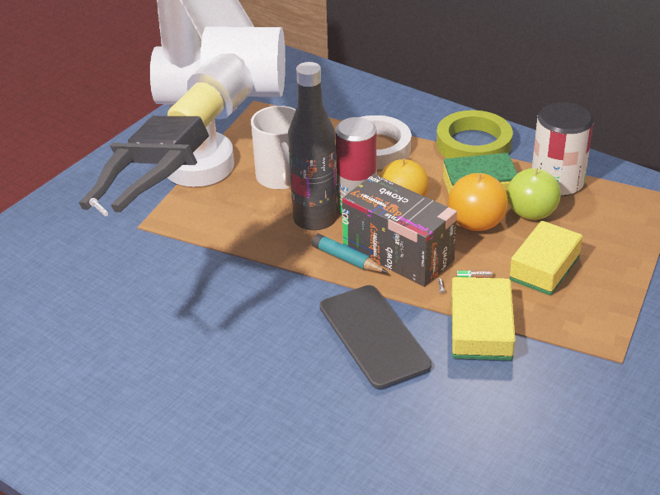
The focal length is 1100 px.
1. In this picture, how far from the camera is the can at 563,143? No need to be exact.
5 ft
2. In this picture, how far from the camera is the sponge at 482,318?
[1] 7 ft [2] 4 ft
2
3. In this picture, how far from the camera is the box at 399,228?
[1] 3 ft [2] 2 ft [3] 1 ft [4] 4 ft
4
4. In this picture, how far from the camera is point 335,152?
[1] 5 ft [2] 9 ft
1
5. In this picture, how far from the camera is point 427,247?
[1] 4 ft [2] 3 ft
1
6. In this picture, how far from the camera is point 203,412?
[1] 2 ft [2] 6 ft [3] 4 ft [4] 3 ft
3
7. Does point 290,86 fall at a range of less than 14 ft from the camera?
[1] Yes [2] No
1
